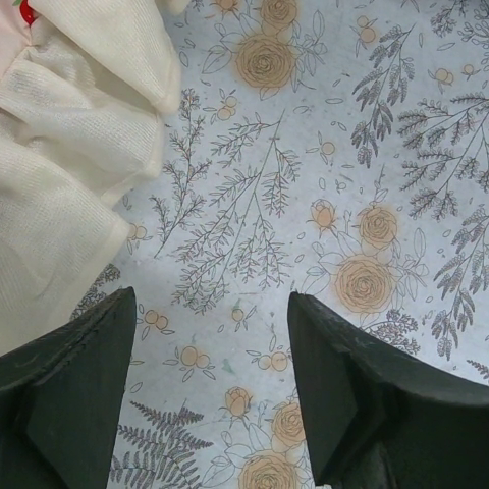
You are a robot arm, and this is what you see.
Operator: Which direction in the image should the floral cloth near (379,131) move to be in line with the gripper? Say right or left.
Robot: Left
Operator: Is a 40 centimetres forward movement of the gripper going to overshoot the floral cloth near (379,131) with the fingertips? Yes or no?
Robot: Yes
